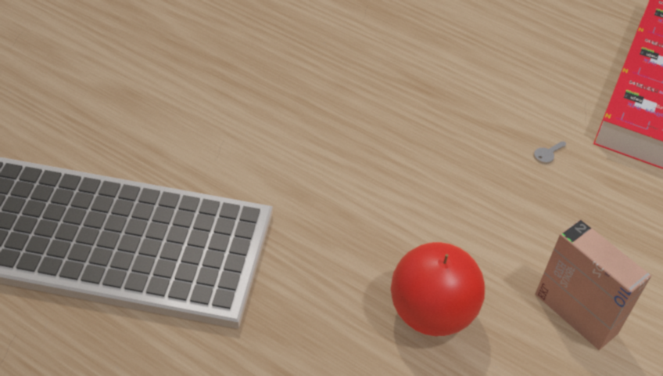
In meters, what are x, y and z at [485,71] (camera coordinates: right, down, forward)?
(0.173, -0.130, 0.992)

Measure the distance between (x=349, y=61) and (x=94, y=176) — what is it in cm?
31.7

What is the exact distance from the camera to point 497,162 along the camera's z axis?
0.899m

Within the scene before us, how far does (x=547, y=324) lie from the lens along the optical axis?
0.772 meters

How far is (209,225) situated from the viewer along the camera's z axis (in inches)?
31.39

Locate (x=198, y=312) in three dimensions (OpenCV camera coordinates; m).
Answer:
(-0.111, 0.104, 0.740)

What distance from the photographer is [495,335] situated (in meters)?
0.760

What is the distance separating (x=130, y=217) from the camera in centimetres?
80.1

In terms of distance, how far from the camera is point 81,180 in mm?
826

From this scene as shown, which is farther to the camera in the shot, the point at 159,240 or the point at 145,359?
the point at 159,240

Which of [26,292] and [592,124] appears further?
[592,124]

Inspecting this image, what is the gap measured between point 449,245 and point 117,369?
289 mm

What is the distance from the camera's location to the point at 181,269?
2.504 ft

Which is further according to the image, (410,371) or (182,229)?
(182,229)

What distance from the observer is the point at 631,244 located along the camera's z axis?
2.751ft

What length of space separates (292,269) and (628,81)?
42.5 centimetres

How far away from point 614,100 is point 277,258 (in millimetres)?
394
